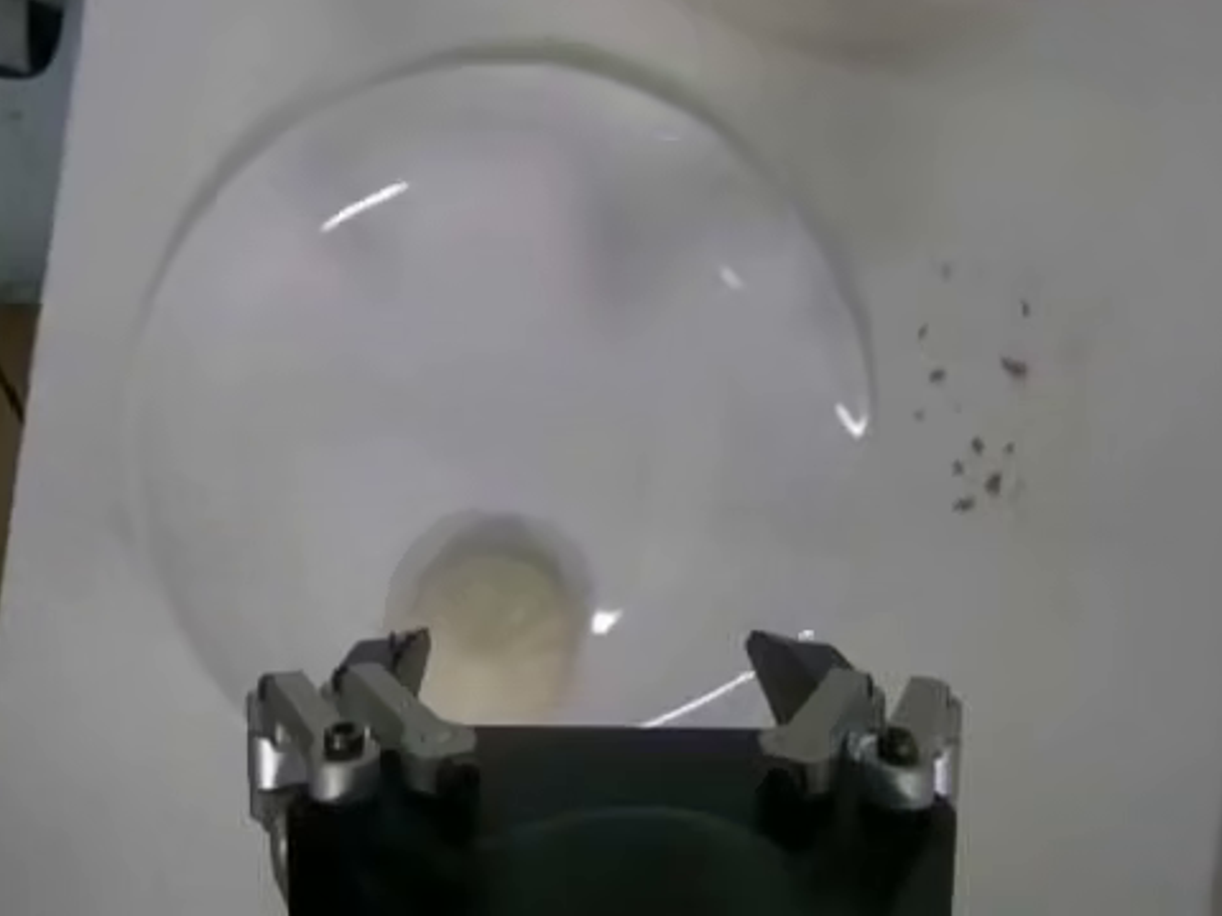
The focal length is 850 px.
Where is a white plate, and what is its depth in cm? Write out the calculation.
Position in the image: (501, 315)
Opposite edges: (136, 363), (869, 416)
Span in the image = sqrt((869 - 136)^2 + (416 - 363)^2) = 735 px
Actual span: about 31.2 cm
Distance = focal length * actual span / span in the image = 850 * 31.2 / 735 = 36.1 cm
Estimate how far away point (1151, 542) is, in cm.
41.4
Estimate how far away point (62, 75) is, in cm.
81.5
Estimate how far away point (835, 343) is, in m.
0.38
